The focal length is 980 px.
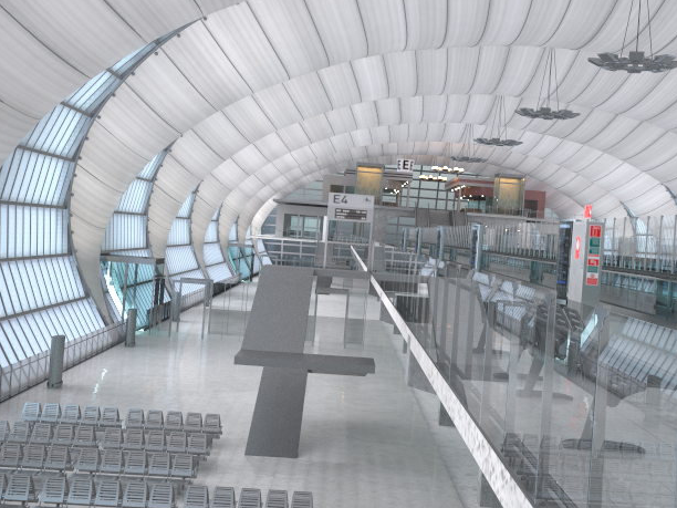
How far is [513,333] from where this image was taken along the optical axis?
572 centimetres

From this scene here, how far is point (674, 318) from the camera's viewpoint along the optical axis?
16.5 m

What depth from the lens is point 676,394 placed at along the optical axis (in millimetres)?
2938

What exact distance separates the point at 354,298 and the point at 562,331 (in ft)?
160

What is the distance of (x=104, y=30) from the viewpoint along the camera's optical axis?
2960 centimetres

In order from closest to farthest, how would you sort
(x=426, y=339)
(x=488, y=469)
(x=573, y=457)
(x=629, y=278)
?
(x=573, y=457)
(x=488, y=469)
(x=426, y=339)
(x=629, y=278)

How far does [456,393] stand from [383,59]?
5570 centimetres

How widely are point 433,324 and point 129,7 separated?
21.6 metres

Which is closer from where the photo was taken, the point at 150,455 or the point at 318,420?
the point at 150,455

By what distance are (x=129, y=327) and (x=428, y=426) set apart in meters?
19.6

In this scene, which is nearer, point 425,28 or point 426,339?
point 426,339

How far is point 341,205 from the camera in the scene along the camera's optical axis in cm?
3349

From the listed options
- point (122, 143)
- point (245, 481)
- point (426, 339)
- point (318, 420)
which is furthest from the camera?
point (122, 143)

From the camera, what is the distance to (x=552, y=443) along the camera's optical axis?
4.54m

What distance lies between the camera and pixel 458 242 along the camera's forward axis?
199 feet

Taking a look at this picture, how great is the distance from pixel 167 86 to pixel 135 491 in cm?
2833

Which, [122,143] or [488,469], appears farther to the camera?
[122,143]

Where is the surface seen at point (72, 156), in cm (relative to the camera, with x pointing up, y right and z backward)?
(446, -1211, -4545)

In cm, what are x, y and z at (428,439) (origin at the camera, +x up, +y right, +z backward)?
(-579, 282, -3071)

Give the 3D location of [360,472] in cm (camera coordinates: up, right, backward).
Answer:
(-573, 58, -2606)

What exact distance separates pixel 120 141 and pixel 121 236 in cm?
1357

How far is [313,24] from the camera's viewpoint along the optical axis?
4511 centimetres

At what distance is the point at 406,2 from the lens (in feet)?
147
